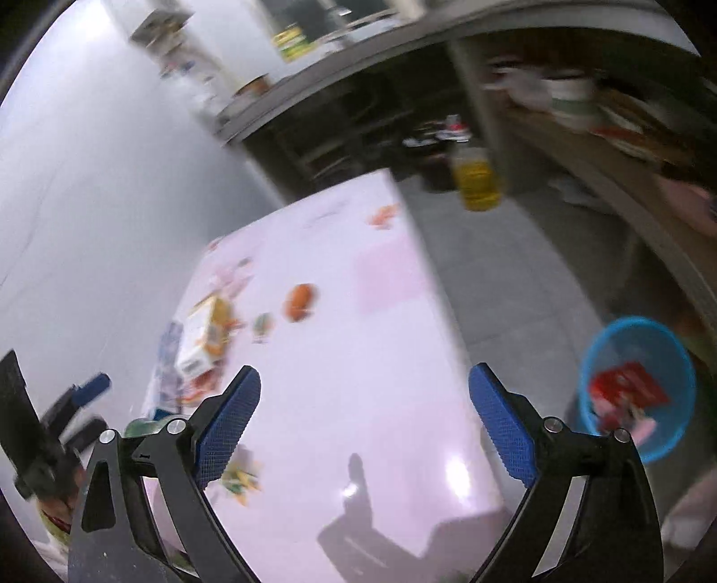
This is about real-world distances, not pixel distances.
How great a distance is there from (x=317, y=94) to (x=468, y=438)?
1.248 metres

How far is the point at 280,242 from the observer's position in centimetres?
48.4

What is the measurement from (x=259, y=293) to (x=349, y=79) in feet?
3.415

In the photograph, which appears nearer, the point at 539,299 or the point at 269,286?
the point at 269,286

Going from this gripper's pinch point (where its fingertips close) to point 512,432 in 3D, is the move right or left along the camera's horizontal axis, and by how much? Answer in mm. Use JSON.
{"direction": "right", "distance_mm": 43}

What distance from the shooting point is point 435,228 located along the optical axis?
1061 mm

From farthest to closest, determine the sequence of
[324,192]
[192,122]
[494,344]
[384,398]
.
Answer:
[192,122], [494,344], [324,192], [384,398]

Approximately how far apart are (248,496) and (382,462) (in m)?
0.144

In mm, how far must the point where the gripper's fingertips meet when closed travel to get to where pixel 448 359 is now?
94

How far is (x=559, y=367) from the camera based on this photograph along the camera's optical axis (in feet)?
1.712

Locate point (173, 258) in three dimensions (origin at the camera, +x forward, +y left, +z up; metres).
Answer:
(0.620, 0.540, 0.101)

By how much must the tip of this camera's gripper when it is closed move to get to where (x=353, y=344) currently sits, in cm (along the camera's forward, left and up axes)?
(12.3, 1.4, -1.0)

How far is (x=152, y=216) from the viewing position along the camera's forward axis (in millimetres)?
565

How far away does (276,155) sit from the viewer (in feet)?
4.270

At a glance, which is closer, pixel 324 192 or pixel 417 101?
pixel 324 192

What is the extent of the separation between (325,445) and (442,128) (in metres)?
1.231

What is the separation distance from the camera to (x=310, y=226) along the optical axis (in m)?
0.463

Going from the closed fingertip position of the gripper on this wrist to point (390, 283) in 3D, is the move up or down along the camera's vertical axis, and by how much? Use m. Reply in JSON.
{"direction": "up", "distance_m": 0.048}

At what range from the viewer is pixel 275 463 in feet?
0.668

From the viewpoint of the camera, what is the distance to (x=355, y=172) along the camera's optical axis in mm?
1527

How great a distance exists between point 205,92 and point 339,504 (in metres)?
1.316

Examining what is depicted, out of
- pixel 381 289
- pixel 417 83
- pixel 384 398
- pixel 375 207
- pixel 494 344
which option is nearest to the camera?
pixel 384 398

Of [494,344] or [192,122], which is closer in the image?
[494,344]

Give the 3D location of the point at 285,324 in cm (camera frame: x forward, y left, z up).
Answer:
(32.1, 9.9, -3.6)

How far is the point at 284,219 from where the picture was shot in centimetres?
55.2

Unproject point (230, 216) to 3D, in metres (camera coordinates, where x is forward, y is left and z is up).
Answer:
(0.922, 0.521, 0.295)

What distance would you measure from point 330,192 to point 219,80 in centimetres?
138.0
